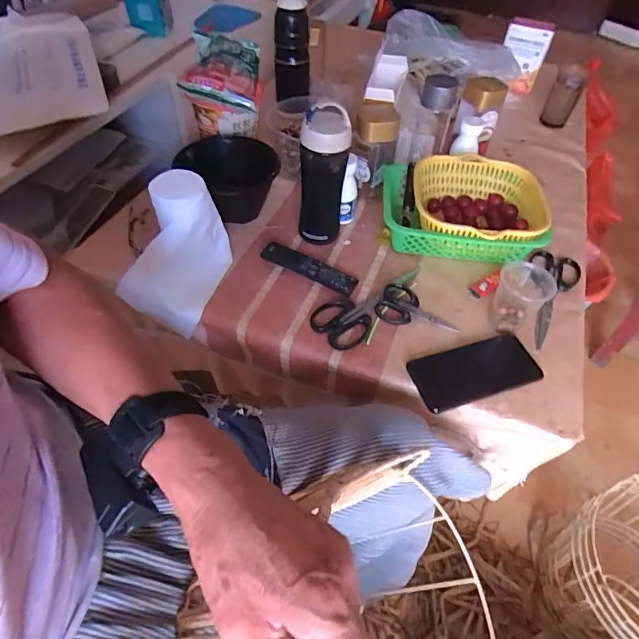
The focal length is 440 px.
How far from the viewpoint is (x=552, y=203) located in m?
0.802

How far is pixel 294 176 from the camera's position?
2.706ft

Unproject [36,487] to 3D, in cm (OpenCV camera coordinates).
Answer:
(-18.7, 11.1, 29.2)

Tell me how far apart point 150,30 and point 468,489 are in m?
1.019

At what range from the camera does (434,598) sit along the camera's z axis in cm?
75.6

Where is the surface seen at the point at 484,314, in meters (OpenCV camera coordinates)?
(0.232, -0.007, 0.620)

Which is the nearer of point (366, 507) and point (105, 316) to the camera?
point (105, 316)

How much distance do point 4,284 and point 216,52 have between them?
0.605 meters

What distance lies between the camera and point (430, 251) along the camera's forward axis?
68.1 cm

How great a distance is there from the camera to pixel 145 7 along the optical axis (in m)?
0.865

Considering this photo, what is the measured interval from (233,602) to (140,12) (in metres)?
1.036

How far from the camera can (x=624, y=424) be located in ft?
3.318

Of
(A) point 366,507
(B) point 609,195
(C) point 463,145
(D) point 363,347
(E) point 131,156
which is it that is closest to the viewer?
(A) point 366,507

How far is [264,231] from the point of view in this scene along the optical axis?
0.709 metres

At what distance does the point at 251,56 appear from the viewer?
76.6cm

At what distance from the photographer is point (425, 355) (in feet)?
1.876

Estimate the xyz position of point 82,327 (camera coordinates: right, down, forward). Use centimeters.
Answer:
(-17.2, 0.6, 32.1)

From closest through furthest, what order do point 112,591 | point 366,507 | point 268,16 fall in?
1. point 112,591
2. point 366,507
3. point 268,16

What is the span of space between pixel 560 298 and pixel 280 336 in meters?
0.414

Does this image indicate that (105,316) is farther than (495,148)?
No

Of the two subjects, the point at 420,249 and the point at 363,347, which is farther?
the point at 420,249

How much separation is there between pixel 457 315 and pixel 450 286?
5.2cm

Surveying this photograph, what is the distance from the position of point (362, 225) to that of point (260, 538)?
556mm
